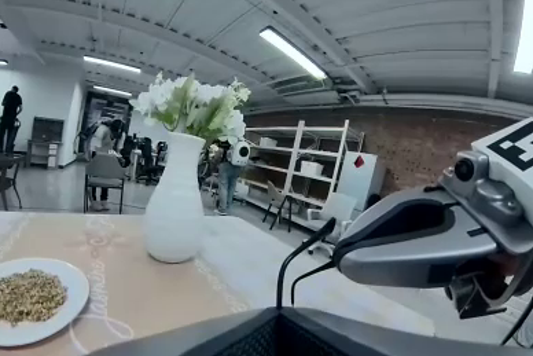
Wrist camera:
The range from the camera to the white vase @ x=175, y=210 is 29.3 centimeters.
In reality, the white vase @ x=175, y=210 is 7.7 centimeters wide.
